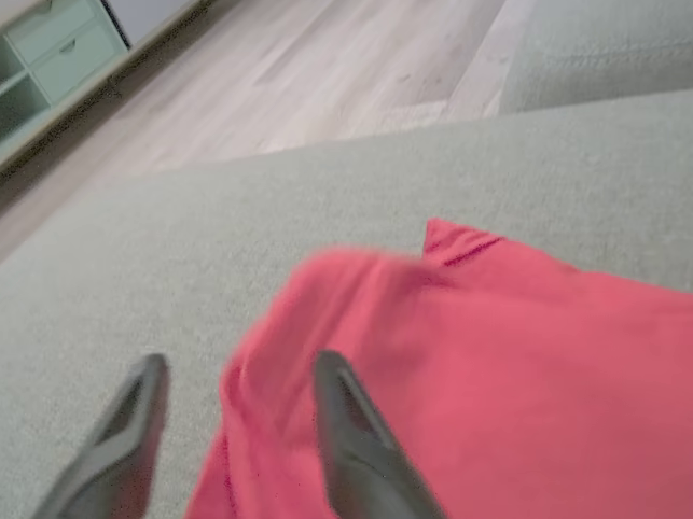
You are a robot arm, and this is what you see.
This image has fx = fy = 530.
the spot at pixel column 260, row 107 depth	158.8 centimeters
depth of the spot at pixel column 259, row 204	34.9 centimeters
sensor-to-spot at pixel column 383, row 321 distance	16.3 centimeters
